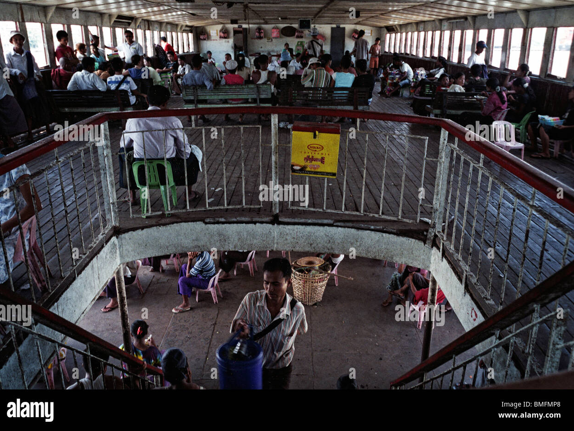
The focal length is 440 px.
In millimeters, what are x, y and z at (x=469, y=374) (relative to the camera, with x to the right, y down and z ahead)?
(2828, 2468, 6857)

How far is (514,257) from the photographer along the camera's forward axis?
161 inches

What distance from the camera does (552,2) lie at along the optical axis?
11427 mm

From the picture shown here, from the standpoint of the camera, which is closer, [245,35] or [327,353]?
[327,353]

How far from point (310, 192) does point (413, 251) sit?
1804mm

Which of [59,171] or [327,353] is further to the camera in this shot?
[327,353]

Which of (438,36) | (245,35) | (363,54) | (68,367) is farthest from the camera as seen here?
(245,35)

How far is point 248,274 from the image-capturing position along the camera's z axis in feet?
32.2

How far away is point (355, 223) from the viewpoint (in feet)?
16.6

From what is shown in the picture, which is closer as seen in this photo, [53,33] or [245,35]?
[53,33]

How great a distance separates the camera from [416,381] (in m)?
6.48

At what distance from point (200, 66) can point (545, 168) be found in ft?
25.2

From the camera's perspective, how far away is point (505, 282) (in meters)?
3.11

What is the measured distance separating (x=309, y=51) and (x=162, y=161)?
61.8 ft

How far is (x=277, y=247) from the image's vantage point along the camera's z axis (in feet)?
17.6

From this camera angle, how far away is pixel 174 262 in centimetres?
1026

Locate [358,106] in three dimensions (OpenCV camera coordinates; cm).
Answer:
(169, -259, 1043)

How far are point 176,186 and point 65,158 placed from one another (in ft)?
7.74

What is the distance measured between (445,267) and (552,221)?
2023 mm

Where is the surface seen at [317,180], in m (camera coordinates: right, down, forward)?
(0.46, -0.53, 6.68)

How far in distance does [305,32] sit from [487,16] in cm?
1674

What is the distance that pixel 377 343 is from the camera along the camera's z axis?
7379 millimetres

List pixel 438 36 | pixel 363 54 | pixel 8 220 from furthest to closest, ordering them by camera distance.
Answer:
pixel 438 36 > pixel 363 54 > pixel 8 220
